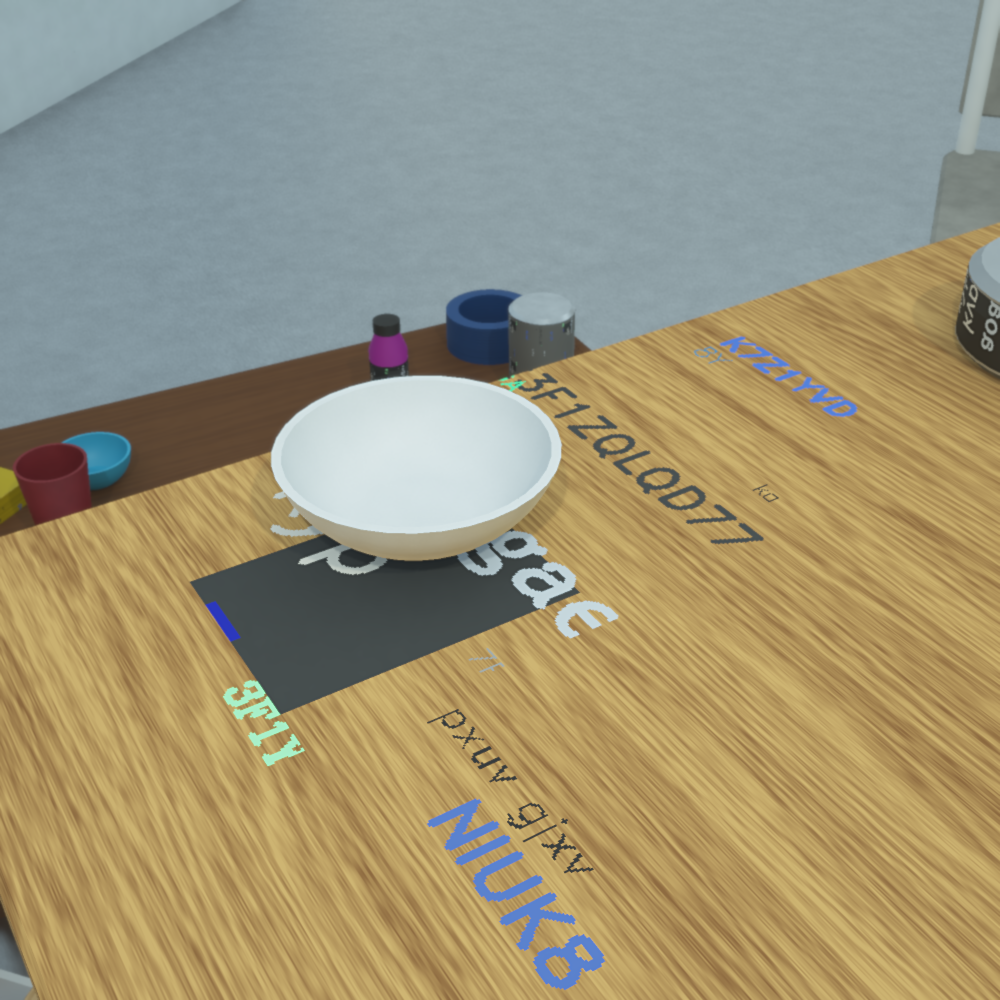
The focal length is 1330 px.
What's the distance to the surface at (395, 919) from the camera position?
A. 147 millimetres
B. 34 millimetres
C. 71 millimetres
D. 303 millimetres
D
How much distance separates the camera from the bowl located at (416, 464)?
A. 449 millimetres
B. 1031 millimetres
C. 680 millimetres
A
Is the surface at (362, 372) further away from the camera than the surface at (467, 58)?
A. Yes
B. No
B
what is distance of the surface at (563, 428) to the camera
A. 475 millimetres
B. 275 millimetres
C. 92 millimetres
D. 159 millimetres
A
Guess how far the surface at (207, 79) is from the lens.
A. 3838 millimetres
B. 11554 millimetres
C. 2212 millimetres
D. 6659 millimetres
A
